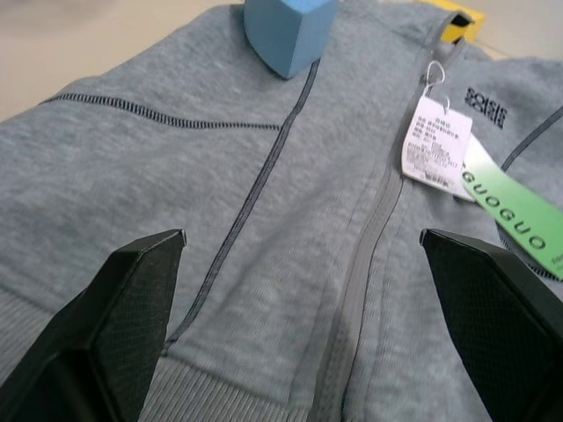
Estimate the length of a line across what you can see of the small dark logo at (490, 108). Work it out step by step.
Physical span ≈ 3.6 cm
Opposite edges: (467, 92), (504, 119)
Span in the image = √((504 - 467)² + (119 - 92)²) = 46 px
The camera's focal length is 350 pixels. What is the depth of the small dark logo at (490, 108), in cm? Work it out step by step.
Depth = focal length · physical span / span in the image = 350 · 3.6 / 46 = 27.4 cm
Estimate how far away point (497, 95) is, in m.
0.286
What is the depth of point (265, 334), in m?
0.115
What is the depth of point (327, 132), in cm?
20.8
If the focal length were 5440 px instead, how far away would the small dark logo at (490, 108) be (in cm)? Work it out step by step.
Depth = focal length · physical span / span in the image = 5440 · 3.6 / 46 = 425.7 cm
